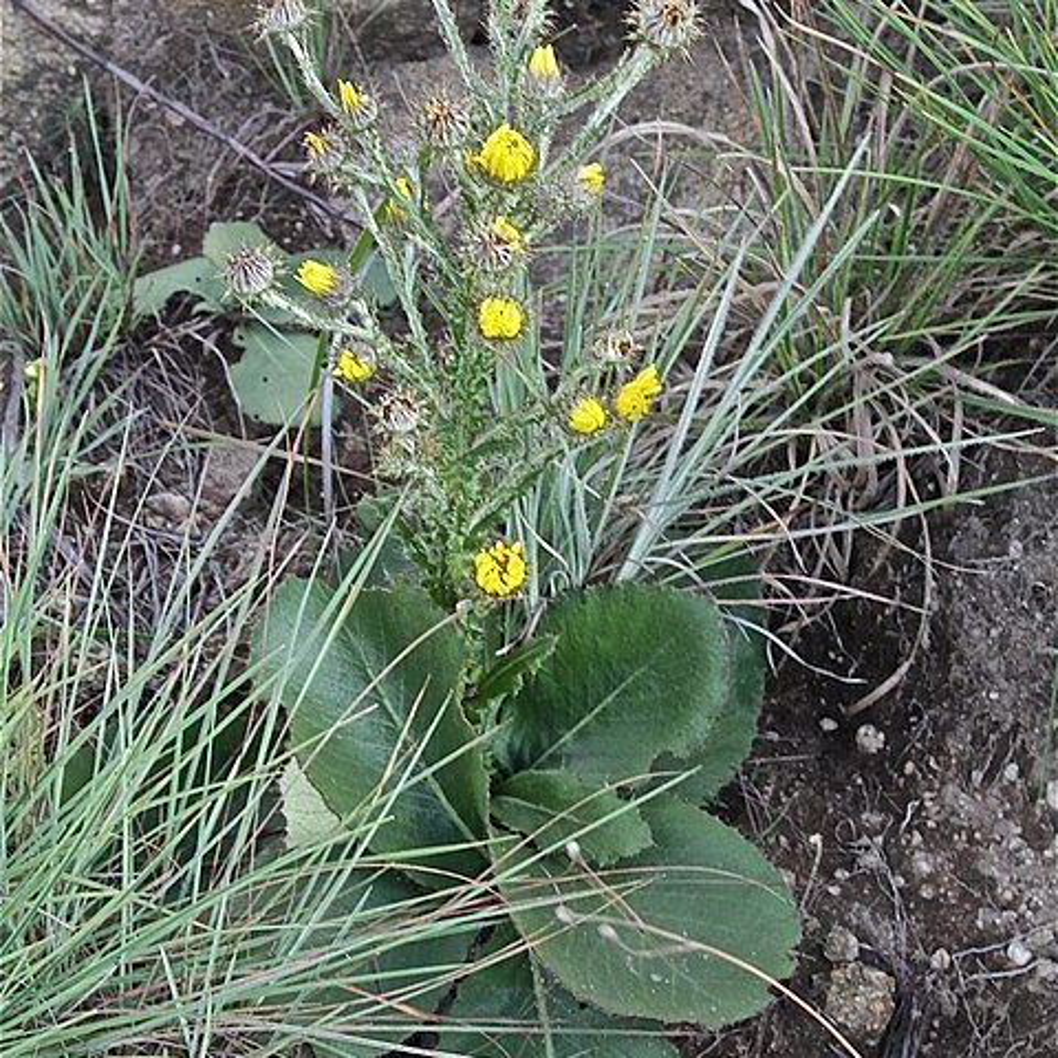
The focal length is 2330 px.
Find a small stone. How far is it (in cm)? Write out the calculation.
Location: (860, 1001)
Opposite edges: (849, 964), (873, 1043)
Size in pixels = sqrt((873 - 849)**2 + (1043 - 964)**2) = 83 px
Physical size ~ 4.2 cm
Depth = focal length * physical size / size in pixels = 2330 * 4.2 / 83 = 117.9 cm
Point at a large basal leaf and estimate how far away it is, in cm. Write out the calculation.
Location: (380, 717)
Opposite edges: (300, 580), (466, 873)
Size in pixels = sqrt((466 - 300)**2 + (873 - 580)**2) = 337 px
Physical size ~ 16.0 cm
Depth = focal length * physical size / size in pixels = 2330 * 16.0 / 337 = 110.6 cm
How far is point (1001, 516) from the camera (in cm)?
127.0
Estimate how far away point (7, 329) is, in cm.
133.8
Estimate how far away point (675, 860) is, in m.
1.119
